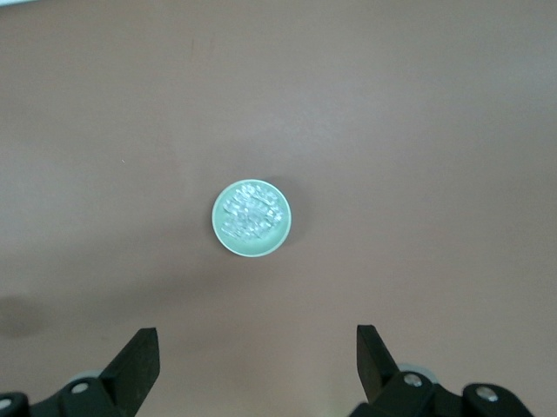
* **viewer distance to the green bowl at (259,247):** 60.3 centimeters
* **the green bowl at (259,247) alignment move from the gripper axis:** left: 2.2 centimeters, down: 5.8 centimeters
